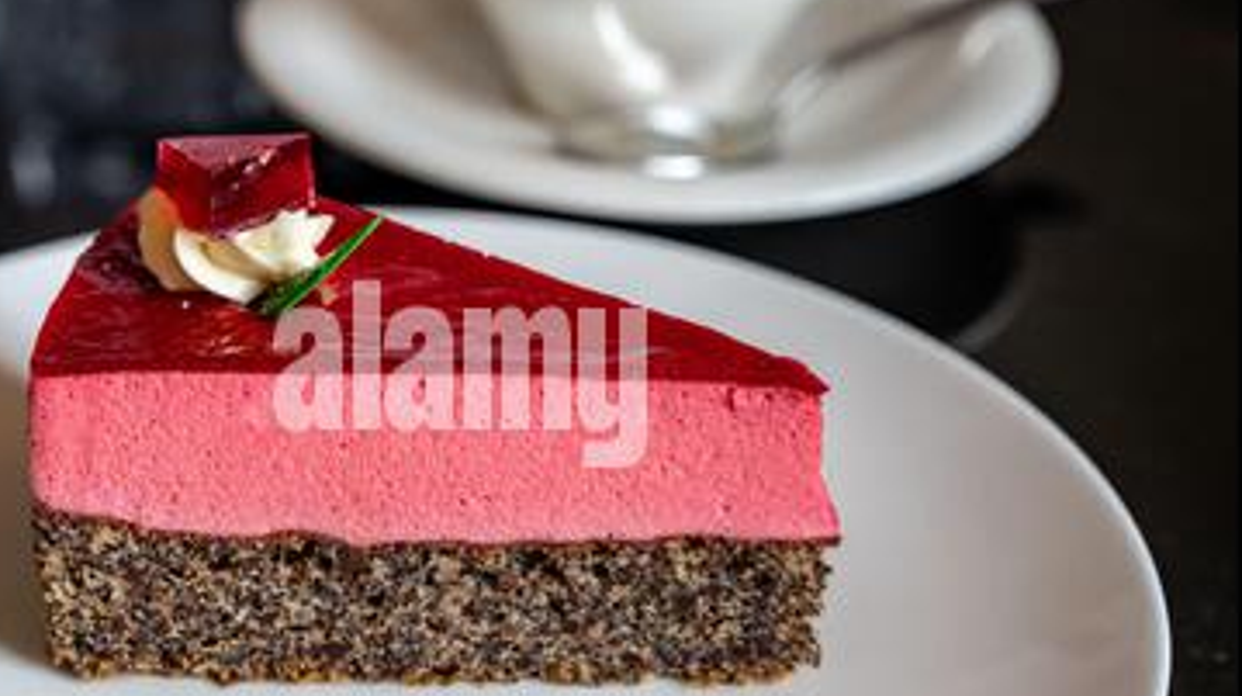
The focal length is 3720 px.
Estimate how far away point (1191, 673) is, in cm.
53.0
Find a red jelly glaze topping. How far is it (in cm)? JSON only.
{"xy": [406, 275], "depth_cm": 51.4}
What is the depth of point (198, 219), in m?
0.505
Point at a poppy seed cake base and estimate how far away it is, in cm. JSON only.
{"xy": [423, 611], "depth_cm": 51.0}
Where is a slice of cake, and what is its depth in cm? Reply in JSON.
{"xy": [406, 458], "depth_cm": 50.5}
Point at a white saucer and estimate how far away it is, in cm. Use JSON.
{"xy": [475, 136], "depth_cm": 65.2}
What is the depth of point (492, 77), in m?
0.678
